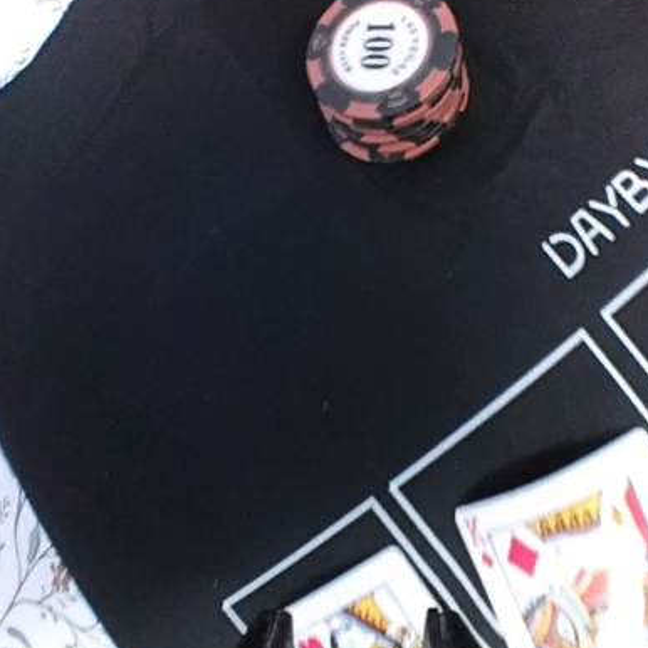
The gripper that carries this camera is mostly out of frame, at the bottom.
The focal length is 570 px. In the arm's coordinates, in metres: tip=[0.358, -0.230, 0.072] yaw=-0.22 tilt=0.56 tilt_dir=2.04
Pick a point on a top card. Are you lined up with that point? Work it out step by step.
Top card: at (583, 553)
Where the gripper would land: (446, 523)
Gap right in the image ≈ 0.039 m
Gap up in the image ≈ -0.005 m
Image right, in the arm's axes = (cos(yaw), sin(yaw)) = (cos(-0.22), sin(-0.22)) = (0.976, -0.218)
Image up, in the arm's axes = (-sin(yaw), cos(yaw)) = (0.218, 0.976)
Move = gap right * image right + gap up * image up = 0.039 * (0.976, -0.218) + (-0.005) * (0.218, 0.976) = (0.037, -0.013) m
Goal = tip + move = (0.358, -0.230) + (0.037, -0.013) = (0.395, -0.243) m
Length of the move = sqrt(0.037^2 + (-0.013)^2) = 0.039 m
Lined up (within 0.02 m)? 0.039 >= 0.02, so no
